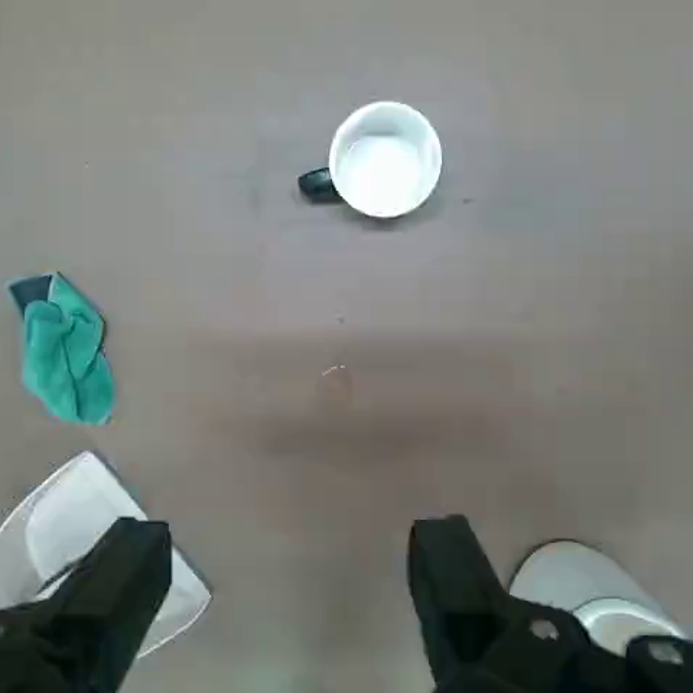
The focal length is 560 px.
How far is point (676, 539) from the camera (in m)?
0.626
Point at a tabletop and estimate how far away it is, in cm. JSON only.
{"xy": [555, 347], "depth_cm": 58.4}
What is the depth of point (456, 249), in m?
0.567
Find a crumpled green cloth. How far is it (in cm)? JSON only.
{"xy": [64, 355], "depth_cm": 56.5}
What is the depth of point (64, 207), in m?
0.566
